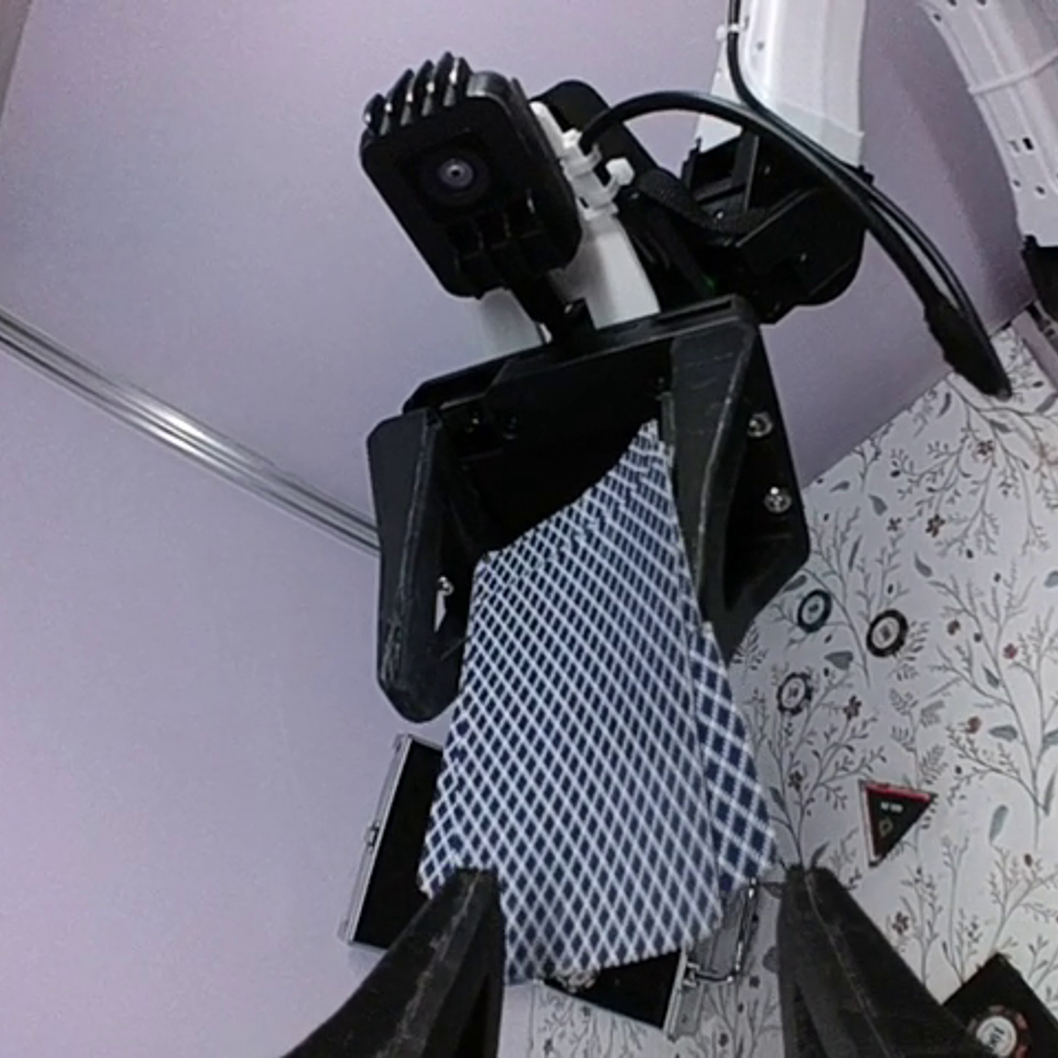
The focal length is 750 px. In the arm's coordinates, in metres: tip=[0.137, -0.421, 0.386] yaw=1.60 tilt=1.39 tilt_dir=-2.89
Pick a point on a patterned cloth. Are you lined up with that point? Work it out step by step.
Patterned cloth: at (596, 783)
Going straight down, the gripper lands at: (658, 904)
Offset right in the picture ≈ -0.009 m
Offset up in the picture ≈ 0.022 m
Picture right, in the arm's axes = (cos(yaw), sin(yaw)) = (cos(1.60), sin(1.60)) = (-0.029, 1.000)
Picture up, in the arm's axes = (-sin(yaw), cos(yaw)) = (-1.000, -0.029)
Move = offset right × picture right + offset up × picture up = -0.009 × (-0.029, 1.000) + 0.022 × (-1.000, -0.029) = (-0.022, -0.010) m
Target = tip + move = (0.137, -0.421) + (-0.022, -0.010) = (0.115, -0.431) m
Length of the move = √((-0.022)² + (-0.010)²) = 0.024 m
Lined up (within 0.02 m)? 0.024 ≥ 0.02, so no
